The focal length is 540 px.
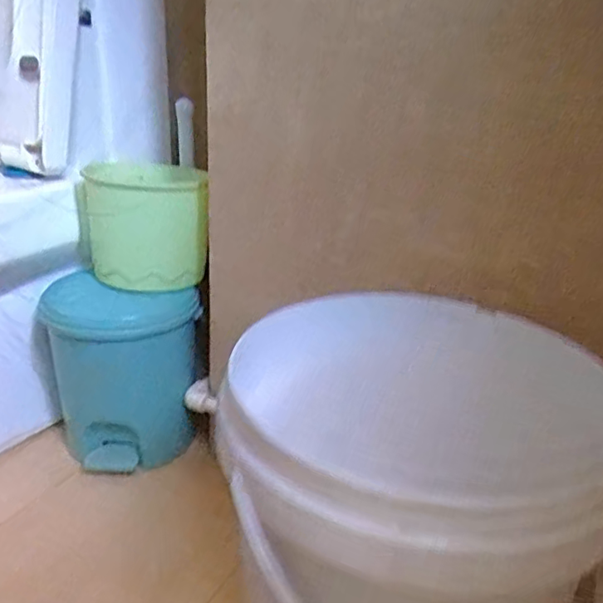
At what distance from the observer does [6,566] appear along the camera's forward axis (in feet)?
2.152

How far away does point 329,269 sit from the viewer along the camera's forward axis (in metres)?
0.670

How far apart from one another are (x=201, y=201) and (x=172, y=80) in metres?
0.220

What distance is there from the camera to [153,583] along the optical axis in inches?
25.21

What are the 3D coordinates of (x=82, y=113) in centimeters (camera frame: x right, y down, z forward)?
(-30.5, -26.2, 75.9)

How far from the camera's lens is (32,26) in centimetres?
67.7

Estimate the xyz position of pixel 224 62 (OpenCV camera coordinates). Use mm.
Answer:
(-86, -268, 611)

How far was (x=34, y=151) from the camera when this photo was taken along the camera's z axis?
2.367 feet

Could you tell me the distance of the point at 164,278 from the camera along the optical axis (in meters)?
0.733

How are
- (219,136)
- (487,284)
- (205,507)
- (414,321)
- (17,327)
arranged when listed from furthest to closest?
(17,327)
(205,507)
(219,136)
(487,284)
(414,321)

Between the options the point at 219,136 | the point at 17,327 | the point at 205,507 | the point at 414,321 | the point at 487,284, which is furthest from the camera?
the point at 17,327

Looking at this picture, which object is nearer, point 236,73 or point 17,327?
point 236,73

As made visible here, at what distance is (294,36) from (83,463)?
0.629 metres

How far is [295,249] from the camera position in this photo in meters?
0.683

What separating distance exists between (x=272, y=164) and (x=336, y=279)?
6.26 inches

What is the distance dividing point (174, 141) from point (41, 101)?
0.200m

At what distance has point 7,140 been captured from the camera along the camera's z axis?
28.96 inches

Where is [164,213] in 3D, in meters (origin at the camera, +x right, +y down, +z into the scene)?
(-0.177, -0.114, 0.707)

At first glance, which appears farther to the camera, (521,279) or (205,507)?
(205,507)

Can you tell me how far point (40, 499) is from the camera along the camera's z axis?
0.755 metres

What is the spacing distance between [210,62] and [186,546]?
1.900ft

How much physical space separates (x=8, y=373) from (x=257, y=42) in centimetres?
61.0

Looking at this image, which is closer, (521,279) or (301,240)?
(521,279)
